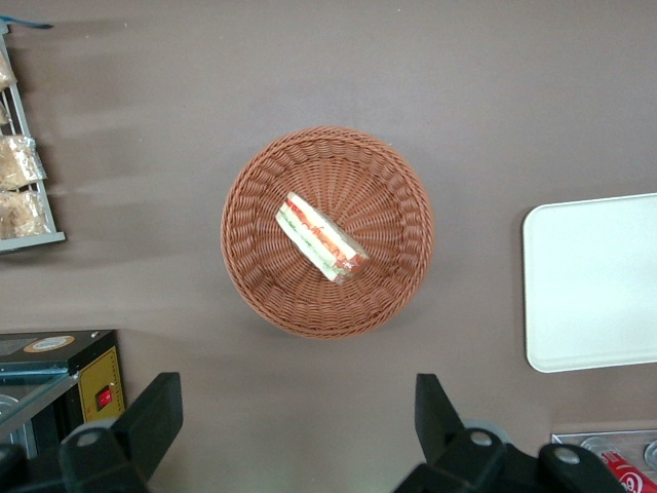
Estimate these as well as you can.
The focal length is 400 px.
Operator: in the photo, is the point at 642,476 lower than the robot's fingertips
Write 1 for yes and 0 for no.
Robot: 1
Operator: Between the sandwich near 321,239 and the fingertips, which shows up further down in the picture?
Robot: the fingertips
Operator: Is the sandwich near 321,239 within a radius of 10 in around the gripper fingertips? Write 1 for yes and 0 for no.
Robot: 0
